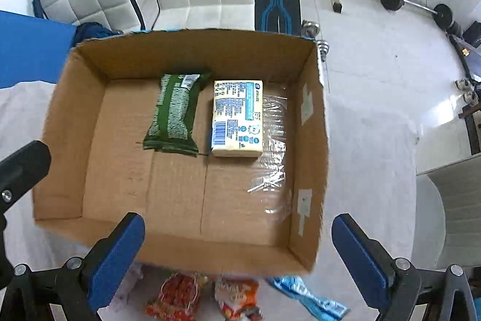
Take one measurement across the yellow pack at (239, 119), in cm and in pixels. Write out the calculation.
Actual size ~ 5.4 cm
Edge pixels: (212, 119), (262, 119)
Apparent size = 262 - 212 = 50 px
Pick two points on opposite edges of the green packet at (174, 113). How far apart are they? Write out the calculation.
Actual size ~ 9.7 cm
Edge pixels: (169, 152), (181, 74)
Apparent size = sqrt((181 - 169)**2 + (152 - 74)**2) = 79 px
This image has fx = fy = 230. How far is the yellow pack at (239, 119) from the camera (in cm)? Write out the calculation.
Depth = focal length * actual size / apparent size = 230 * 5.4 / 50 = 24.8 cm
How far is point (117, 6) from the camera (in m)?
0.552
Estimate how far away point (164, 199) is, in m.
0.263
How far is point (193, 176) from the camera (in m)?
0.271
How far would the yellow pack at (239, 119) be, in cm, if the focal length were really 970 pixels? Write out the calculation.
Depth = focal length * actual size / apparent size = 970 * 5.4 / 50 = 104.8 cm
